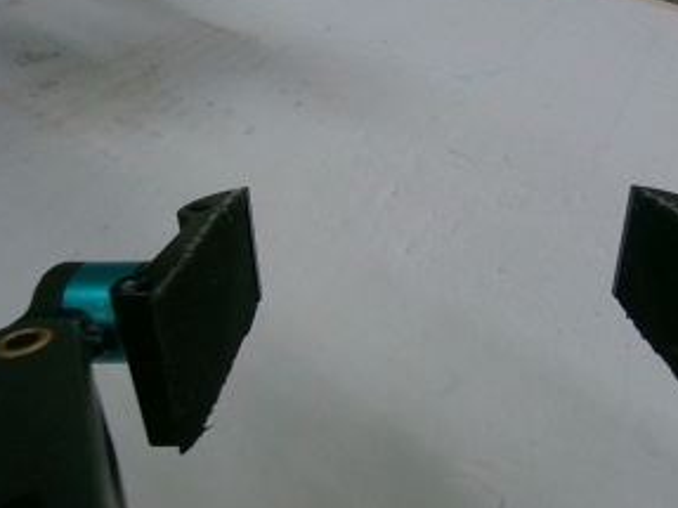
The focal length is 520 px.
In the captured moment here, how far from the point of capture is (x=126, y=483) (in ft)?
0.485

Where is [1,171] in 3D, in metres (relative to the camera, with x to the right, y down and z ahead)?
(-0.142, -0.035, 0.233)

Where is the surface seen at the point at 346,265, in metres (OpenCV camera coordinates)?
(0.003, 0.004, 0.198)

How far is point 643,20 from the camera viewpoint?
35.0cm

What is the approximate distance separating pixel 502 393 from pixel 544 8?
311 mm

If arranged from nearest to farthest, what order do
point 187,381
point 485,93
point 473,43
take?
point 187,381 → point 485,93 → point 473,43

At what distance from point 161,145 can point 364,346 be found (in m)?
0.139

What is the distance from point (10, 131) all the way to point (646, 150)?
30.8cm

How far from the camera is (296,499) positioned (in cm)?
14.4

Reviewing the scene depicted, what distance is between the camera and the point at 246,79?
28.3 cm

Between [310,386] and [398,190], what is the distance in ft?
0.325

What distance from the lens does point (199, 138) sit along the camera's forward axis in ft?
0.815

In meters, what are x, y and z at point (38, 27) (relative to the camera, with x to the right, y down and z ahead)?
(-0.174, -0.133, 0.317)

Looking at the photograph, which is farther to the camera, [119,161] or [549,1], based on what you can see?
[549,1]

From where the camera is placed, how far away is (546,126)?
0.854 feet

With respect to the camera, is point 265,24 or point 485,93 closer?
point 485,93

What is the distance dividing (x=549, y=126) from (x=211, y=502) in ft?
0.755

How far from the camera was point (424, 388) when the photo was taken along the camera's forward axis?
0.540ft

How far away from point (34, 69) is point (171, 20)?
3.34 inches

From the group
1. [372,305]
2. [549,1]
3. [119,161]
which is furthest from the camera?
[549,1]

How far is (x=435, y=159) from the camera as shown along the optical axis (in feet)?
0.789

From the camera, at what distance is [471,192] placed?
0.741 ft
